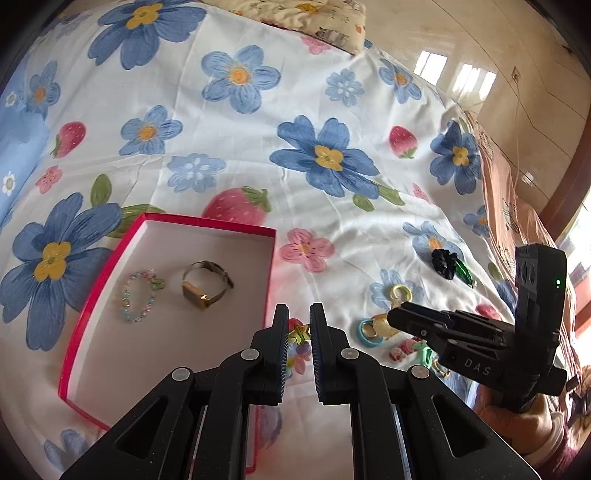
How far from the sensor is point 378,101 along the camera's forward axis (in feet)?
1.685

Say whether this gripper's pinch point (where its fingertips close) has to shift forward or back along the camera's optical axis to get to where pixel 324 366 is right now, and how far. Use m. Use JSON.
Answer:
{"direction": "back", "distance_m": 0.056}

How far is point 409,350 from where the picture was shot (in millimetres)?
245

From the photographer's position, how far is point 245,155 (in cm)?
44.1

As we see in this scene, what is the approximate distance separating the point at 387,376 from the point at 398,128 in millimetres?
713

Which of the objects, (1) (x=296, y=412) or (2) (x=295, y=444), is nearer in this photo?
(2) (x=295, y=444)

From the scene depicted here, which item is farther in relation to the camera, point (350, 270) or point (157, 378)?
point (350, 270)

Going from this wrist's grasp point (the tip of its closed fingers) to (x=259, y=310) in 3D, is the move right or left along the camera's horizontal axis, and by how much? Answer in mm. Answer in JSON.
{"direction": "left", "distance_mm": 45}

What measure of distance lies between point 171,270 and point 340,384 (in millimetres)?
263

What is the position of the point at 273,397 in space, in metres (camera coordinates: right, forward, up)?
(-0.009, 0.065, -0.048)

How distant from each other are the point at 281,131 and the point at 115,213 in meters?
0.400

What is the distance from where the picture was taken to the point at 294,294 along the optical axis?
0.280 m

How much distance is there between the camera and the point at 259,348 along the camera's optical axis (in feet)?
0.282

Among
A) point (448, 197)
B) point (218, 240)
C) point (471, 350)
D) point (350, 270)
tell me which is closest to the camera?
point (471, 350)

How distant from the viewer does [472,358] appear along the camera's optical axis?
0.338ft

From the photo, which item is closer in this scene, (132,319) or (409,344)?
(132,319)

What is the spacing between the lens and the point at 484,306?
1.178ft

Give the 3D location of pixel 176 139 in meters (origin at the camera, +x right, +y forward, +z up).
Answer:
(-0.258, 0.383, 0.237)

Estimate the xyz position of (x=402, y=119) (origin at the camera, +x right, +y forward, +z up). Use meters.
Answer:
(0.315, 0.560, 0.411)

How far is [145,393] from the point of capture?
6.07 inches

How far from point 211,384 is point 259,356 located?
0.070ft

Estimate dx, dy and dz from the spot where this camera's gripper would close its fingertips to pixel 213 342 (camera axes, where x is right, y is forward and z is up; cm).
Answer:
(-8.9, 8.3, -5.8)

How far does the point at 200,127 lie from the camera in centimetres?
40.7

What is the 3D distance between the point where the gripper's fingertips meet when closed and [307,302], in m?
0.148

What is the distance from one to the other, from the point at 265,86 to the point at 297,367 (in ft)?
1.755

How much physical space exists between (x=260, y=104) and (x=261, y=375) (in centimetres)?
52.2

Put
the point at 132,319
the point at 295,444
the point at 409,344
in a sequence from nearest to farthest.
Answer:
the point at 295,444, the point at 132,319, the point at 409,344
